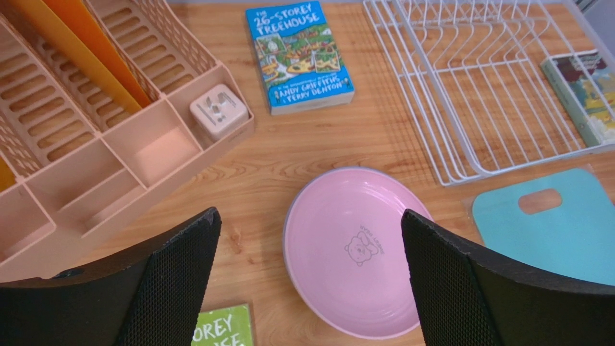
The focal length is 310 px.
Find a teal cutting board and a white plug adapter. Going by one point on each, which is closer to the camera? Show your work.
Teal cutting board: pixel (558, 239), depth ~ 46.7 cm
White plug adapter: pixel (218, 109), depth ~ 39.3 cm
Compare the depths: 39.3 < 46.7
Closer: white plug adapter
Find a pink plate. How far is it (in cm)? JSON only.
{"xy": [344, 253], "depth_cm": 38.6}
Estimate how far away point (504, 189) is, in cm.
48.7
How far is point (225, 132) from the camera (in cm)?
40.2
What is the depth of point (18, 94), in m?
0.426
